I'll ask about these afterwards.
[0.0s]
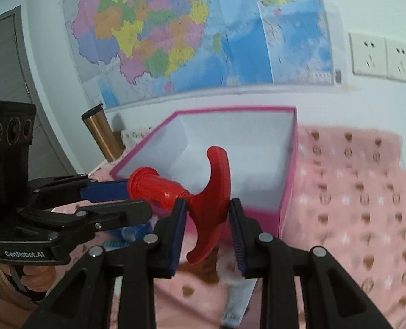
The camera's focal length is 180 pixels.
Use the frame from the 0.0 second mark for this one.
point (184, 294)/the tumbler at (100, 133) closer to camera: point (184, 294)
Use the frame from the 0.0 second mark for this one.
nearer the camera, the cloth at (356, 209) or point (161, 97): cloth at (356, 209)
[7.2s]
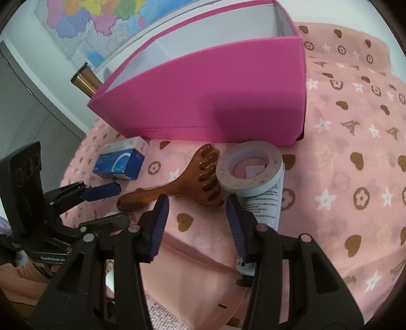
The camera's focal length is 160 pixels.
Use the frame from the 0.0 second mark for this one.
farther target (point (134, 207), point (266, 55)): point (266, 55)
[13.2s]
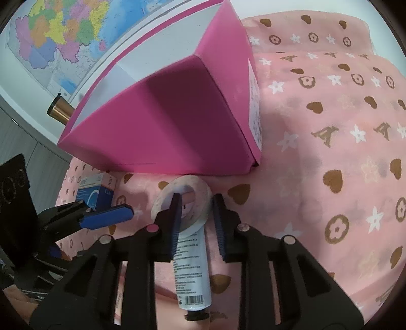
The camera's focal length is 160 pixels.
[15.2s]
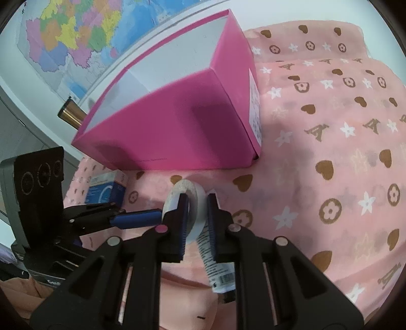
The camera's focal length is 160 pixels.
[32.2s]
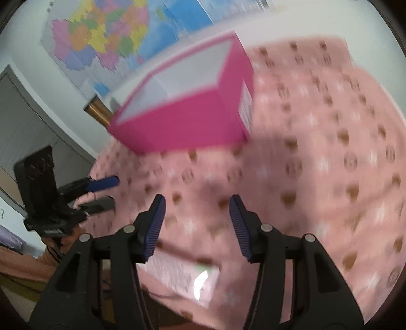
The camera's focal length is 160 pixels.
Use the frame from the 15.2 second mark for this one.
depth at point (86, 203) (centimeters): 23.4
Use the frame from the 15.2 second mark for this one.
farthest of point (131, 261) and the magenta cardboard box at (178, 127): magenta cardboard box at (178, 127)
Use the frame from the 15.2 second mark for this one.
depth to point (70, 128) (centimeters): 82.3
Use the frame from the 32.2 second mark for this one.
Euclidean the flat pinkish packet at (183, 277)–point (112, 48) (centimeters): 64.2
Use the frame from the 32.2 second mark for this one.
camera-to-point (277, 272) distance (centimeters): 4.3
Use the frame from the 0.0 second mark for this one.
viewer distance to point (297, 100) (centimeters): 33.2
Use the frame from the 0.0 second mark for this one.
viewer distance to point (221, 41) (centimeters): 32.3
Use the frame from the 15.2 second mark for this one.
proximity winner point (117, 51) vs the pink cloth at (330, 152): pink cloth at (330, 152)
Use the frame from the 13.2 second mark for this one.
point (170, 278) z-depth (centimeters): 10.7
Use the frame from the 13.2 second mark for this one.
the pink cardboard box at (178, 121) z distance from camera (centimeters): 7.5
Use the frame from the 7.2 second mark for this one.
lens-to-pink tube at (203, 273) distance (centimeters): 10.2
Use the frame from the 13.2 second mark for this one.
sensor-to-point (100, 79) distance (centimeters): 25.8
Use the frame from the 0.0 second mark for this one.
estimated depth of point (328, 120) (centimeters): 31.8
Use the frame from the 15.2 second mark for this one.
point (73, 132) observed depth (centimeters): 85.1
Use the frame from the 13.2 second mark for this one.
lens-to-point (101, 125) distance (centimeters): 9.1
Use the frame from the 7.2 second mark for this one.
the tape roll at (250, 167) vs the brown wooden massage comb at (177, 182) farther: brown wooden massage comb
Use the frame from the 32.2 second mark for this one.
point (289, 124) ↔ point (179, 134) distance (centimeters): 16.8
